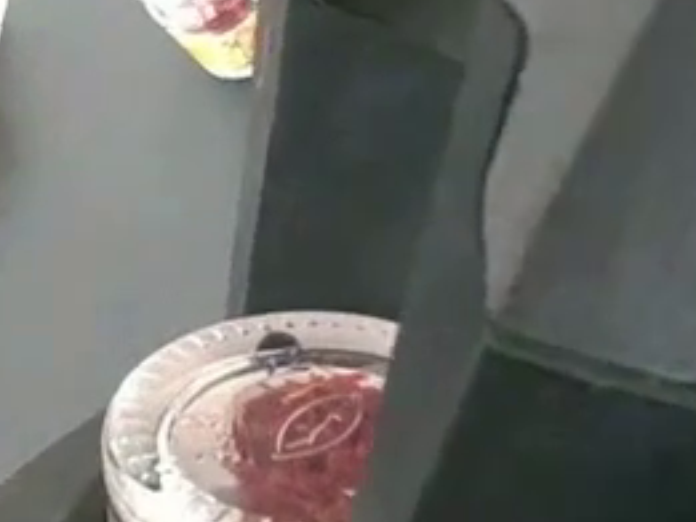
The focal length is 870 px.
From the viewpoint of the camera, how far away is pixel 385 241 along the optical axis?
0.345ft

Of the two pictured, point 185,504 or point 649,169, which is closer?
point 649,169

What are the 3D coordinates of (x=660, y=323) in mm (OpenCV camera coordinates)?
(16, 3, 48)

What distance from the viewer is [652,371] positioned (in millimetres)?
50

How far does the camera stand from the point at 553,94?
0.143 ft

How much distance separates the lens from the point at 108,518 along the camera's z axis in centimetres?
7.8

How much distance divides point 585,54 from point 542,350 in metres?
0.016

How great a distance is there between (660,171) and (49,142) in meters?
0.293

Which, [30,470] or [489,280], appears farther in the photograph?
[30,470]

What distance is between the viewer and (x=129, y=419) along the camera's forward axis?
3.21 inches

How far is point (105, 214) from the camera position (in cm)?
29.0

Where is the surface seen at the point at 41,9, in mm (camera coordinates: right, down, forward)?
(-119, -98, 325)

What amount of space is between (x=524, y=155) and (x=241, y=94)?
0.819 feet

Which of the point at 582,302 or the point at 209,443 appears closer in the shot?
the point at 582,302

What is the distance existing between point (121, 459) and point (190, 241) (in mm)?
205

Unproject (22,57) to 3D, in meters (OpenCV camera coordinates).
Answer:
(-0.126, -0.079, 0.322)

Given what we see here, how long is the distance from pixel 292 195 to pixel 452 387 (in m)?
0.053

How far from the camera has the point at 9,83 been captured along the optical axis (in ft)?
1.051

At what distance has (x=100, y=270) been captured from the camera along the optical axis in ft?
0.934

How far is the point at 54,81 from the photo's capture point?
0.313 m
